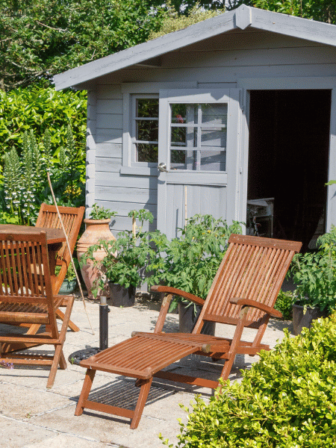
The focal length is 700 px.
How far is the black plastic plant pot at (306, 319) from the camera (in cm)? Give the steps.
Opposite edges: (292, 315), (326, 315)
Actual size ≈ 29.4 cm
Apparent size = 326 - 292 = 34 px
Distance = focal length · actual size / apparent size = 700 · 29.4 / 34 = 605.3 cm
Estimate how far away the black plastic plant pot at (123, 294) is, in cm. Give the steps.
Opposite edges: (109, 292), (135, 292)
Actual size ≈ 27.4 cm
Apparent size = 135 - 109 = 26 px
Distance = focal length · actual size / apparent size = 700 · 27.4 / 26 = 737.7 cm
